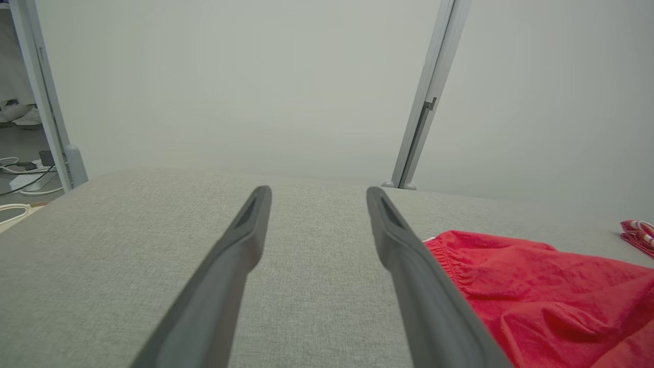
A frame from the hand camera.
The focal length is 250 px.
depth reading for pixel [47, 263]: 9.0 inches
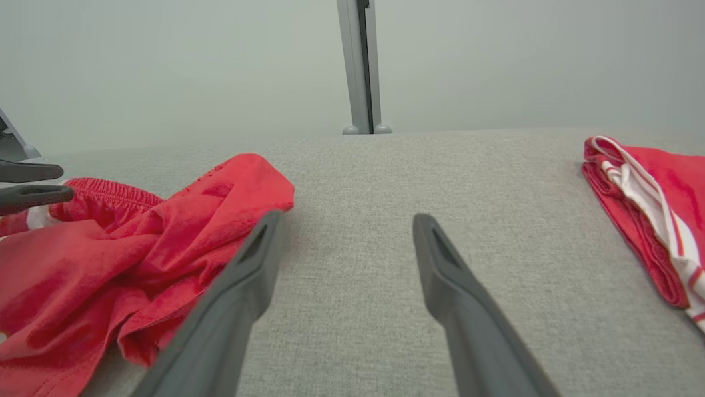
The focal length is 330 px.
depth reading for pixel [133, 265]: 7.7 inches
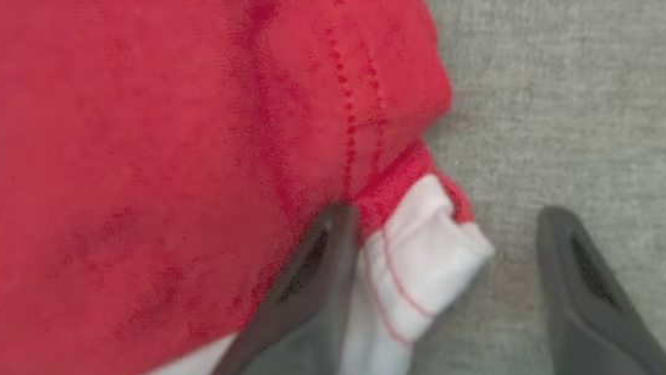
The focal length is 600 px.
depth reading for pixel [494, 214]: 3.9 inches
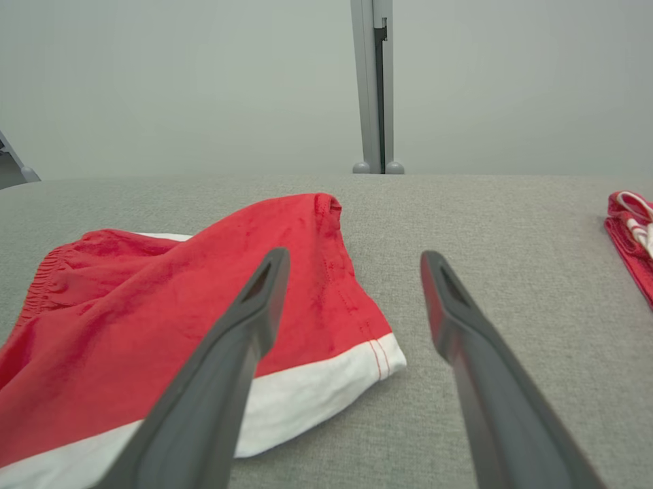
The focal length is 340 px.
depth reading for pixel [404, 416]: 6.9 inches
